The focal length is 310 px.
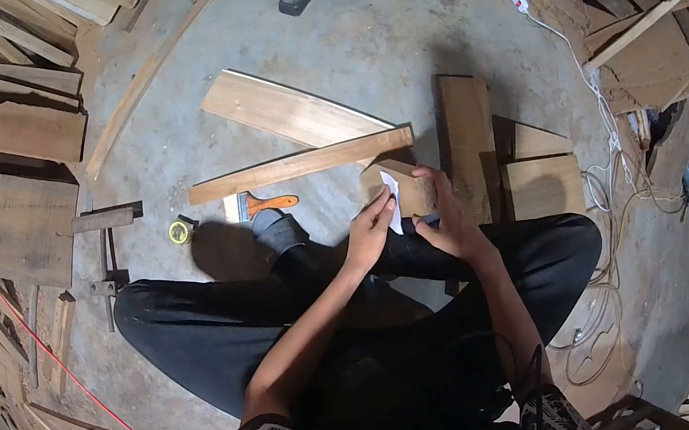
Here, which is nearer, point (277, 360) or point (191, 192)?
point (277, 360)

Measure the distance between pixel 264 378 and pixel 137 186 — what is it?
66.8 cm

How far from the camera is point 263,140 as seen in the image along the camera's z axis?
74.4 centimetres

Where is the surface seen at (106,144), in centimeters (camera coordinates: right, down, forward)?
(-70.7, -20.1, 69.1)

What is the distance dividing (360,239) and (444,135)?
0.436 m

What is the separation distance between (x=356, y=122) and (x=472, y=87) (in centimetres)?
36.2

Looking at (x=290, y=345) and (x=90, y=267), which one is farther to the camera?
(x=90, y=267)

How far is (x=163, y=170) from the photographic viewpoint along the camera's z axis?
2.374ft

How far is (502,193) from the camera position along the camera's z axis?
730 millimetres

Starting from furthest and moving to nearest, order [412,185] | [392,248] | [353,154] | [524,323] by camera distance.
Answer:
1. [353,154]
2. [392,248]
3. [412,185]
4. [524,323]

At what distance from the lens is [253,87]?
2.342 feet

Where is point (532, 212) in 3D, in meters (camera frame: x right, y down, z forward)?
(0.490, -0.001, 0.690)

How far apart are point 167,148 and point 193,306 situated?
1.656 ft

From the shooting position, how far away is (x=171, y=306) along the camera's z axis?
1.336 ft

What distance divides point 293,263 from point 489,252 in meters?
0.401

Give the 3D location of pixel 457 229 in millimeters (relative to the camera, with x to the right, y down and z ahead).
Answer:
(157, 21, 408)

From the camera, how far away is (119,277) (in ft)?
2.222

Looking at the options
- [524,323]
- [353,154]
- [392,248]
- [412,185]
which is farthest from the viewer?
[353,154]

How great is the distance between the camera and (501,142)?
742 millimetres

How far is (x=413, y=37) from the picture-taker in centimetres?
77.8

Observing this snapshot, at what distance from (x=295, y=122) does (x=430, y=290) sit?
1.766 feet

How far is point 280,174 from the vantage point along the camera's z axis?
2.305 feet

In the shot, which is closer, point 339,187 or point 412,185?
point 412,185
